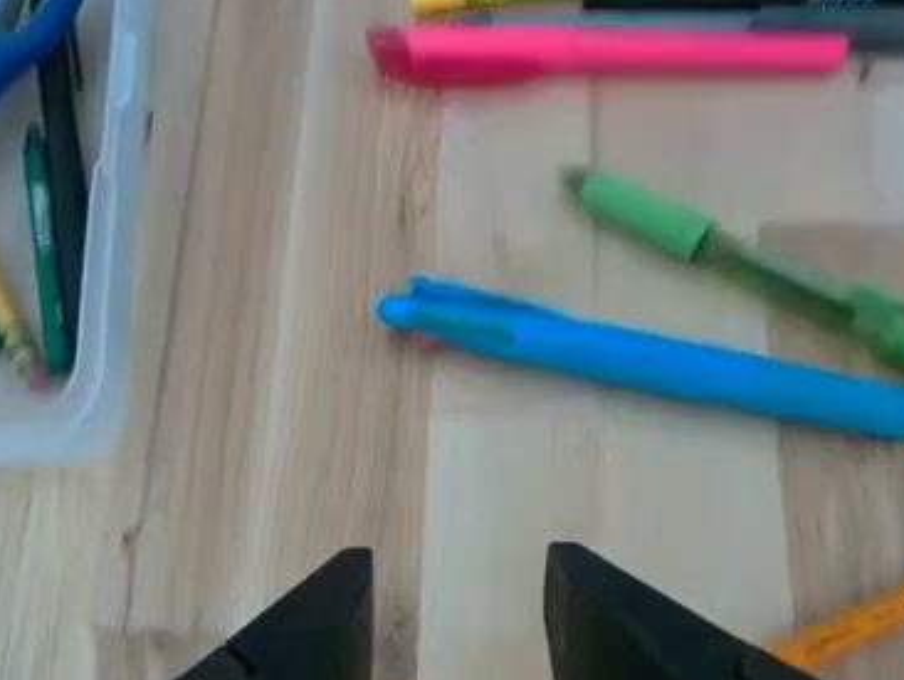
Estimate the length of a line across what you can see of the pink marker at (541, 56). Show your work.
True span ≈ 13.7 cm
Endpoints: (374, 56), (848, 56)
Apparent span = 848 - 374 = 474 px
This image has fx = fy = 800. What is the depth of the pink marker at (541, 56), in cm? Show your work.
Distance from the camera = focal length · true span / apparent span = 800 · 13.7 / 474 = 23.1 cm
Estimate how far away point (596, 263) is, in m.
0.222
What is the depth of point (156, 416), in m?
0.225
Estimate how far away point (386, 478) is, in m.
0.211
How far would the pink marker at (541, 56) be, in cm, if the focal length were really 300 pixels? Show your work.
Distance from the camera = focal length · true span / apparent span = 300 · 13.7 / 474 = 8.7 cm
